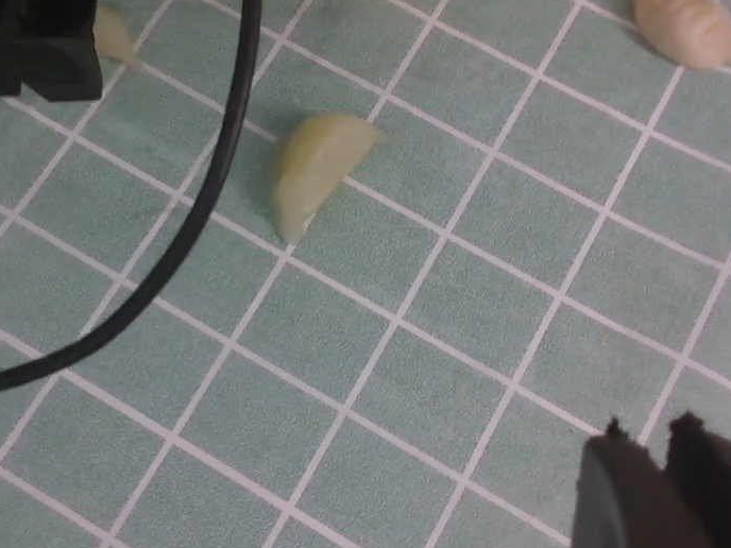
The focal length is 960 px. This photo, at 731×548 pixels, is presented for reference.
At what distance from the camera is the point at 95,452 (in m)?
0.34

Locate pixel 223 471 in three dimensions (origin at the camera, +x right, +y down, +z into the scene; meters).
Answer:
(-0.050, 0.070, 0.338)

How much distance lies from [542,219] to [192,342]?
14.3 cm

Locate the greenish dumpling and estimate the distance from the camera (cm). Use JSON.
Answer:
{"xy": [316, 172], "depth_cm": 35.6}

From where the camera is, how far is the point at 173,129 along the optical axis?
0.38 meters

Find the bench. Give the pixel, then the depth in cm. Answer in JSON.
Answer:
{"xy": [485, 298], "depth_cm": 36.8}

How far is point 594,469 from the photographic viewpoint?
0.10 meters

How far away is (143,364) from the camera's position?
13.63 inches

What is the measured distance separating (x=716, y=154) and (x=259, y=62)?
0.606ft

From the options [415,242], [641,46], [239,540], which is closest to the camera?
[239,540]

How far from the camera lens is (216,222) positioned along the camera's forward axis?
1.202 feet

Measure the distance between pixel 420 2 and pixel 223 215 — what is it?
125mm

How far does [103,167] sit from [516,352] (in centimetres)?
17.3

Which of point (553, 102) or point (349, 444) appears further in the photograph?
point (553, 102)

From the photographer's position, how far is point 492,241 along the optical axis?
37.7 centimetres

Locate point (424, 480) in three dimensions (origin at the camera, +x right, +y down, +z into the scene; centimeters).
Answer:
(2.1, 7.3, 34.5)

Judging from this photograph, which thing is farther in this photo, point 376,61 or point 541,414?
point 376,61

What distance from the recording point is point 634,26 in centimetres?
41.4

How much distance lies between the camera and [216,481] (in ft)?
1.10

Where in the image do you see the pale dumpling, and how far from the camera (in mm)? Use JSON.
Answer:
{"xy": [686, 22], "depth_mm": 392}
